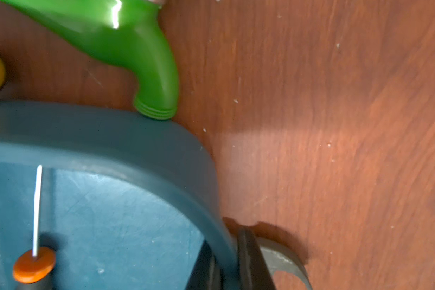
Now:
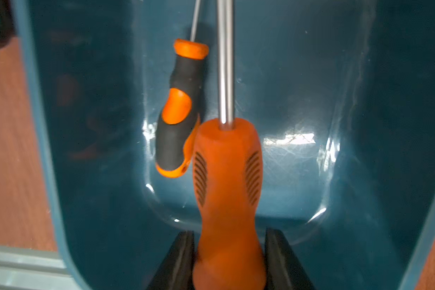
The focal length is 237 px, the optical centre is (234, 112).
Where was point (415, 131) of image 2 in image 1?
out of view
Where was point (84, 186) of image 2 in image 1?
out of view
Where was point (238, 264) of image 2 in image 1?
out of view
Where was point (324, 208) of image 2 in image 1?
out of view
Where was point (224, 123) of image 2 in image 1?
out of view
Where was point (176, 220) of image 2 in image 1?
out of view
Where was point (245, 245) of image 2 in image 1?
out of view
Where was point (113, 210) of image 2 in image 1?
out of view
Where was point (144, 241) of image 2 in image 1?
out of view
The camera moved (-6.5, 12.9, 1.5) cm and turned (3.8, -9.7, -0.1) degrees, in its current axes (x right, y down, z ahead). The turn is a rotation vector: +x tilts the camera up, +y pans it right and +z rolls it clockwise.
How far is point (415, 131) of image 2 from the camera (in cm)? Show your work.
Same point in image 1: out of view, so can't triangulate
Estimated depth ≈ 9.7 cm
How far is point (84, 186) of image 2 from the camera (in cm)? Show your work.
Same point in image 1: out of view, so can't triangulate
Estimated depth ≈ 12.5 cm
